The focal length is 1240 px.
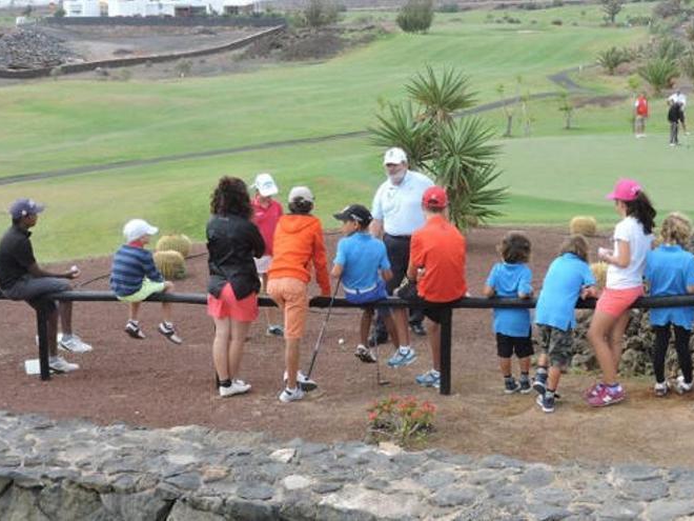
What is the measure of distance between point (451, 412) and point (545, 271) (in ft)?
23.8

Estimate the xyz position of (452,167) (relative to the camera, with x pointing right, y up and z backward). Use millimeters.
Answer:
(1543, 1352, -18007)

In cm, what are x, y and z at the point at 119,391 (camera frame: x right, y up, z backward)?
(-187, -107, -1022)

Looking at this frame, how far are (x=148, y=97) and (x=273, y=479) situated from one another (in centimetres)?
5054

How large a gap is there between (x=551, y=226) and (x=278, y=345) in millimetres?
8409

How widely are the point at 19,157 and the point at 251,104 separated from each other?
15721 millimetres

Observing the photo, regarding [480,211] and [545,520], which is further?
[480,211]

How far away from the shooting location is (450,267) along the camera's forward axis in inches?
369

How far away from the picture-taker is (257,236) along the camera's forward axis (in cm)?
966

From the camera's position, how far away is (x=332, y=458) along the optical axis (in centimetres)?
735

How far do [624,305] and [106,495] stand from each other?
3.86 meters

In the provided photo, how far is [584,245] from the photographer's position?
9129mm

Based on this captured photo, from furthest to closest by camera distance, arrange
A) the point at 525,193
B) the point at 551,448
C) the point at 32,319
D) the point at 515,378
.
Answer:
the point at 525,193 > the point at 32,319 > the point at 515,378 > the point at 551,448

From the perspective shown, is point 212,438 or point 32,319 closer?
point 212,438

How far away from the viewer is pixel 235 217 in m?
9.72

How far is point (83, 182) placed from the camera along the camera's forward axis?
3207cm

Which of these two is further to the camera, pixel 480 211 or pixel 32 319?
pixel 480 211

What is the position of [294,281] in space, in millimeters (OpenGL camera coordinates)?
(-400, -162, -9509)

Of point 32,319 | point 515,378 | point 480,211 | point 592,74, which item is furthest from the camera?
point 592,74

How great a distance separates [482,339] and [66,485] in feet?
19.1

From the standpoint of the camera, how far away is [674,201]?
20.9 metres

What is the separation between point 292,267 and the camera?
31.4ft

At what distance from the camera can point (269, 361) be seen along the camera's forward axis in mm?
11270
